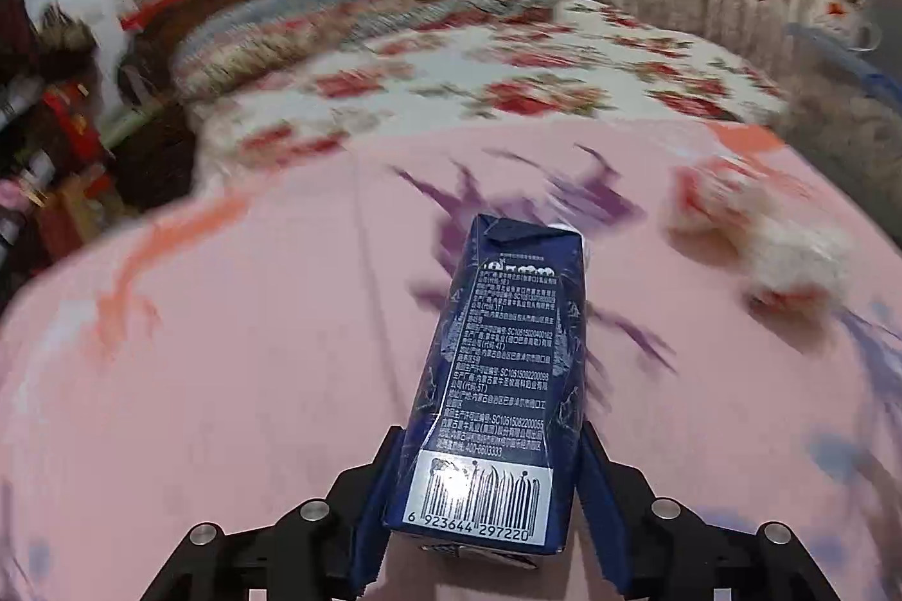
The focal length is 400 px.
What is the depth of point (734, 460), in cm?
14.1
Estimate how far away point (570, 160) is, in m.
0.289
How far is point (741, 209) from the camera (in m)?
0.186
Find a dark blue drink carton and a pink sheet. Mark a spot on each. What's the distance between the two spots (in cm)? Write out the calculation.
Dark blue drink carton: pixel (502, 384), depth ~ 10.6 cm
Pink sheet: pixel (244, 359), depth ~ 16.9 cm
Difference in the image plane ~ 12.6 cm
Depth difference = 16.9 - 10.6 = 6.3 cm
Straight-line distance = sqrt(difference in the image plane**2 + depth difference**2) = sqrt(12.6**2 + 6.3**2) = 14.1 cm
